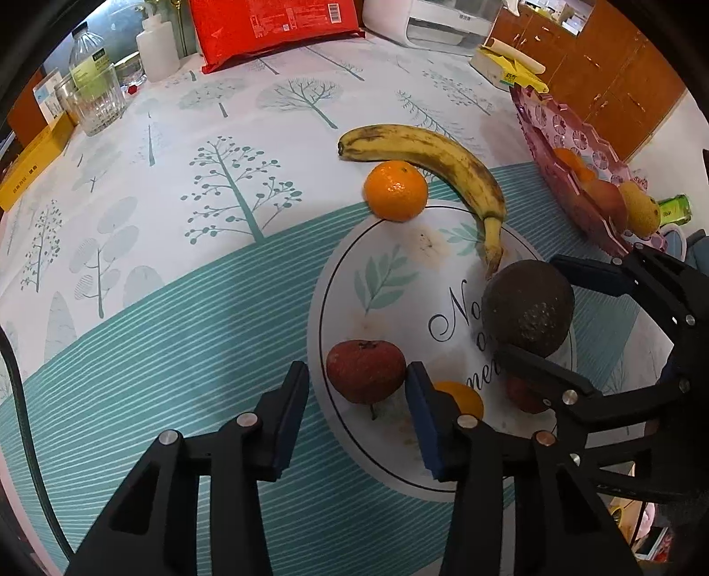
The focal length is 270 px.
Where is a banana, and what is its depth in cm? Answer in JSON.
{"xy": [439, 164], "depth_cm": 18.2}
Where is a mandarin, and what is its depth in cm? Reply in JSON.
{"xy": [395, 189], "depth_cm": 15.0}
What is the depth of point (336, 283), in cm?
15.6
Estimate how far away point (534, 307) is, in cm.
11.3
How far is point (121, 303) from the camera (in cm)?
13.3
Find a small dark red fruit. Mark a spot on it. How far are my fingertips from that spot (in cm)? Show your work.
Where the fingertips would meet: at (352, 371), depth: about 13.1 cm
Small dark red fruit: at (364, 377), depth: about 10.9 cm
Forward = object depth - fingertip depth = 10.9 - 13.1 = -2.2 cm
Right of the fingertips: about 0.5 cm
Down from the fingertips: about -0.3 cm
Total distance = sqrt(forward^2 + right^2 + down^2) = sqrt((-2.2)^2 + 0.5^2 + (-0.3)^2) = 2.3 cm
